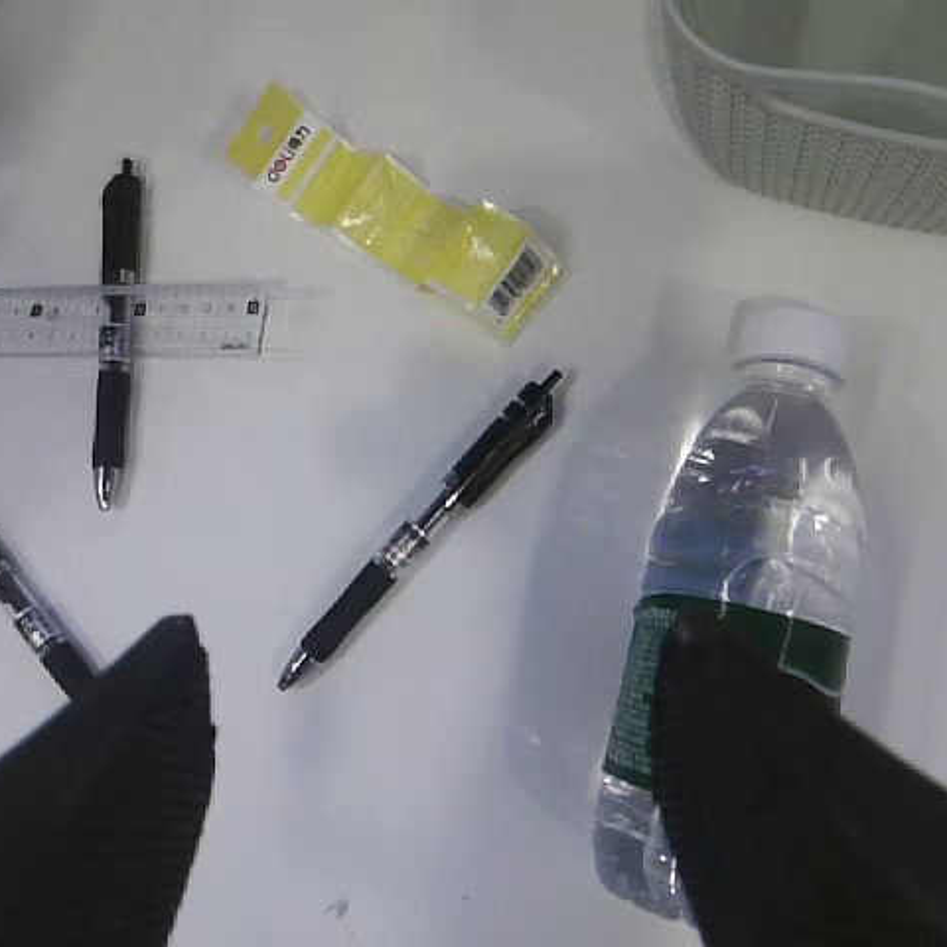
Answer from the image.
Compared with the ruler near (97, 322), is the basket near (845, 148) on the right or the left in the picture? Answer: Right
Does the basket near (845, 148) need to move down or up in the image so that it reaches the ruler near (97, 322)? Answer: Down
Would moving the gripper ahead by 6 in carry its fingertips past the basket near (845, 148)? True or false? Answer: False
